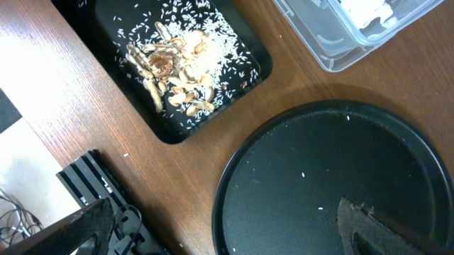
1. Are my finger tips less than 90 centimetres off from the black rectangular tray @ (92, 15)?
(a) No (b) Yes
(b)
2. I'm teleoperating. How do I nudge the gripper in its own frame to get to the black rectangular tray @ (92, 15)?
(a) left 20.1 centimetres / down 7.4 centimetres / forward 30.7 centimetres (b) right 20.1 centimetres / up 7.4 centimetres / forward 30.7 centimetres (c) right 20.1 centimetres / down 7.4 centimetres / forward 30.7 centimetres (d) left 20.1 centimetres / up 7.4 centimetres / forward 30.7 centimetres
(d)
